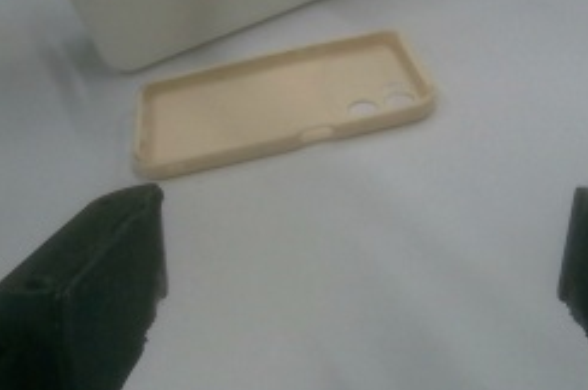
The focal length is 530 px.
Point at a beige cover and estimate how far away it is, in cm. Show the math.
Position in the image: (287, 107)
Edges: (136, 135), (423, 70)
Apparent size = √((423 − 136)² + (135 − 70)²) = 294 px
Actual size ≈ 16.8 cm
Distance = focal length × actual size ÷ apparent size = 530 × 16.8 ÷ 294 = 30.3 cm
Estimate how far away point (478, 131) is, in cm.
27.3
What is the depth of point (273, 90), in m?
0.316
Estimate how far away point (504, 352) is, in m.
0.193
